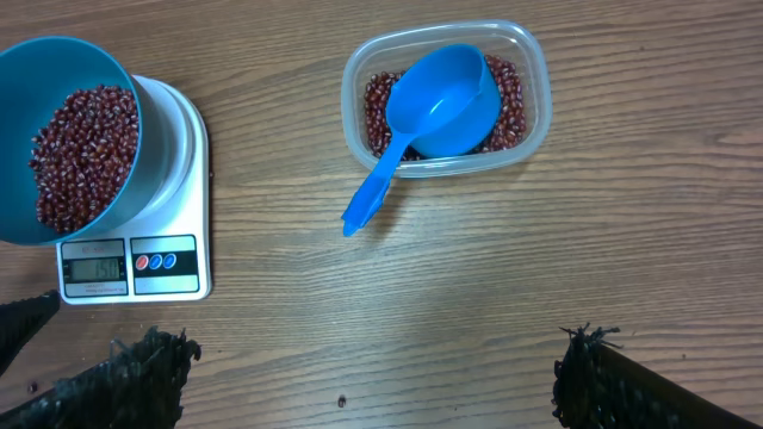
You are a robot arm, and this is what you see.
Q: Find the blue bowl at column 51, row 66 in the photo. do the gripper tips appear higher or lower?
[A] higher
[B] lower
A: B
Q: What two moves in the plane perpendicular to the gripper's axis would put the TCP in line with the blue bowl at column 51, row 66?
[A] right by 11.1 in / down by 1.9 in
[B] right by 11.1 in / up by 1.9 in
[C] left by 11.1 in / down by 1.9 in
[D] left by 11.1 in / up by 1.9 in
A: D
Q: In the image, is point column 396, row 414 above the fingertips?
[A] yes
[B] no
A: B
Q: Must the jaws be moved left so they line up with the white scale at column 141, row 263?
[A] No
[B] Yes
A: B
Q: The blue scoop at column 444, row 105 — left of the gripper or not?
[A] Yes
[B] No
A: B
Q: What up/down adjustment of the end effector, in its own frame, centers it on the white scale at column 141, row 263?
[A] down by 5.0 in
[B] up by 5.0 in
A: A
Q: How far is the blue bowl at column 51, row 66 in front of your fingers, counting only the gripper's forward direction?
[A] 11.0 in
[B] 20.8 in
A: A
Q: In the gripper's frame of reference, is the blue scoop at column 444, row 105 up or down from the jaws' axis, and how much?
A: Up by 0.6 in.
